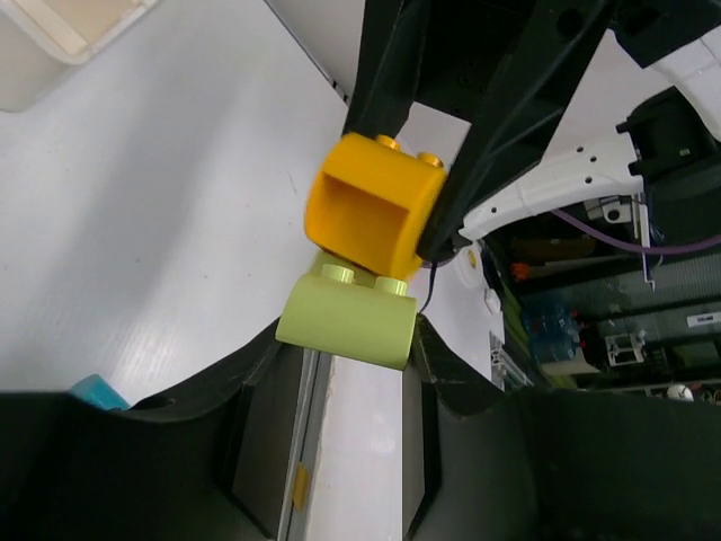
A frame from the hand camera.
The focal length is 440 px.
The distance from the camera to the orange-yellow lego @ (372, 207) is 5.2 inches.
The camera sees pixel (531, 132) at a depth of 6.7 inches.
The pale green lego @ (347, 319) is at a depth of 4.2 inches.
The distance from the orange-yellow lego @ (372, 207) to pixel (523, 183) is 16.1 inches.
